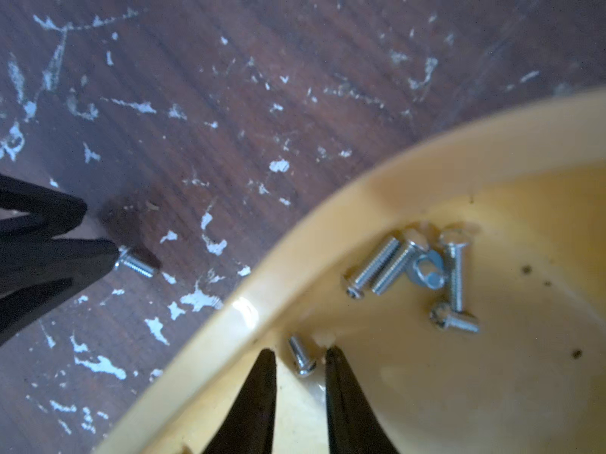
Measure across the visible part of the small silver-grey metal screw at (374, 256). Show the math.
Actual size: about 2.3 cm
Opposite edges: (347, 294), (389, 236)
Size in the image = sqrt((389 - 347)^2 + (294 - 236)^2) = 72 px
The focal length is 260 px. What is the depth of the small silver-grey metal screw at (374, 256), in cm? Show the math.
Depth = focal length * actual size / size in the image = 260 * 2.3 / 72 = 8.3 cm
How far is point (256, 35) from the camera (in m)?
0.09
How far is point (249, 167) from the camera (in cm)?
9.9
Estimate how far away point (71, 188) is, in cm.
12.5
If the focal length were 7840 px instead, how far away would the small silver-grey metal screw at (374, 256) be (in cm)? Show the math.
Depth = focal length * actual size / size in the image = 7840 * 2.3 / 72 = 250.4 cm
